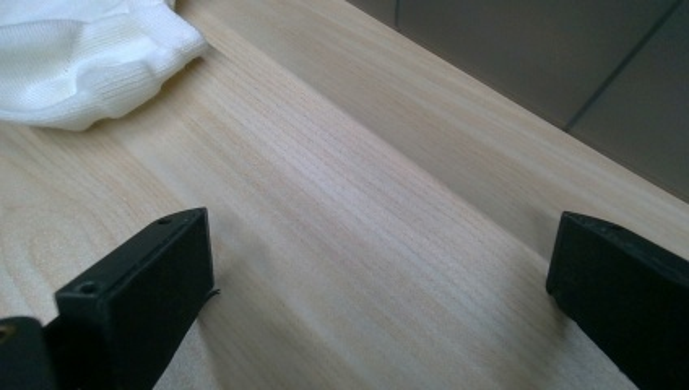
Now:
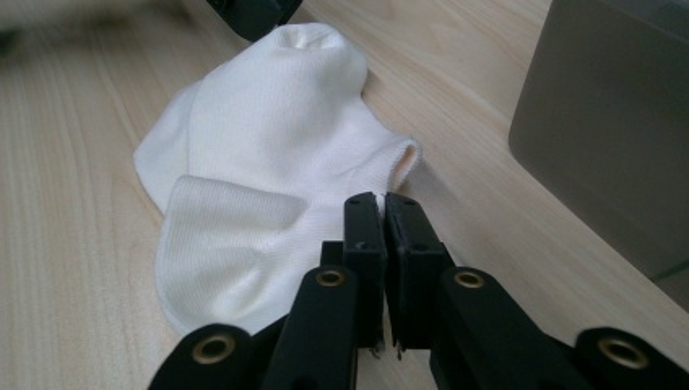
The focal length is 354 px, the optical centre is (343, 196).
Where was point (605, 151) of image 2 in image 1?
out of view
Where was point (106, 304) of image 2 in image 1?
out of view
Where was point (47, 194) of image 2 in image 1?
out of view
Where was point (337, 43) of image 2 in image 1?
out of view
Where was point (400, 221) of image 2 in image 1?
on the gripper
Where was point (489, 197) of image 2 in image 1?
[276, 0]
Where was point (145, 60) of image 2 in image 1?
out of view
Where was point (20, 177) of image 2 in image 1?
out of view
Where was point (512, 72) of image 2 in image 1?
out of view
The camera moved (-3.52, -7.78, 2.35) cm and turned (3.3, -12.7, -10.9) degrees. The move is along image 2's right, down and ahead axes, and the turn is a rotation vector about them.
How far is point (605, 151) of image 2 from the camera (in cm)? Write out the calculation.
Match in image 1: out of view, so can't triangulate
Depth ≈ 10.2 cm
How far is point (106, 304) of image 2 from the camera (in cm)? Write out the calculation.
Match in image 1: out of view, so can't triangulate
Depth ≈ 13.3 cm
